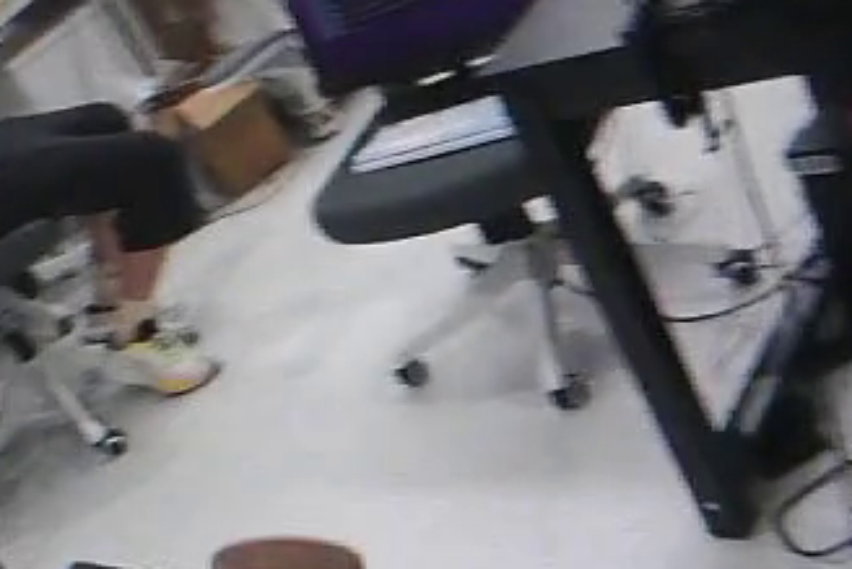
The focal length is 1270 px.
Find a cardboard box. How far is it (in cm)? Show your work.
Position in the image: (227, 126)
Opposite edges: (199, 91), (258, 180)
Size in pixels = √((258 − 199)² + (180 − 91)²) = 107 px
Physical size ≈ 27.6 cm
Distance = focal length × physical size ÷ size in pixels = 1270 × 27.6 ÷ 107 = 327.6 cm
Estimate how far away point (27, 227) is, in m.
2.551
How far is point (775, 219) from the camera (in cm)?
219.0
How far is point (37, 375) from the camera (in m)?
2.869
